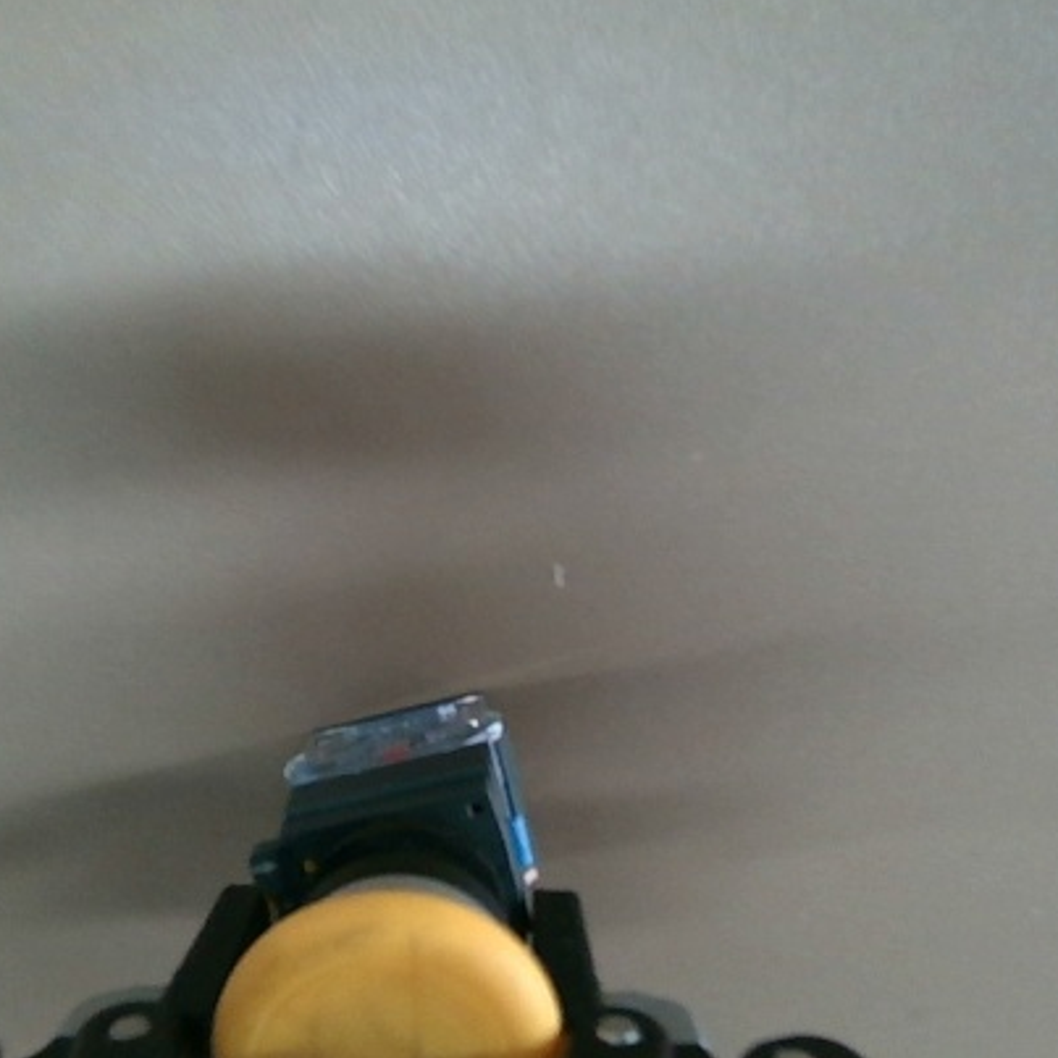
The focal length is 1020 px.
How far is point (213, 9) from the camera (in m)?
0.15
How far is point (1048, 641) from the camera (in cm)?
18.8
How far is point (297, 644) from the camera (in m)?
0.18
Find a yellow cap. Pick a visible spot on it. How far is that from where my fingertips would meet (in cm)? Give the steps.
Where the fingertips would meet: at (407, 951), depth: about 16.4 cm
Yellow cap: at (389, 1022), depth: about 10.9 cm
Ahead = object depth - fingertip depth = 10.9 - 16.4 = -5.5 cm
Right of the fingertips: about 0.2 cm
Down from the fingertips: about -1.2 cm
Total distance = sqrt(ahead^2 + right^2 + down^2) = sqrt((-5.5)^2 + 0.2^2 + (-1.2)^2) = 5.6 cm
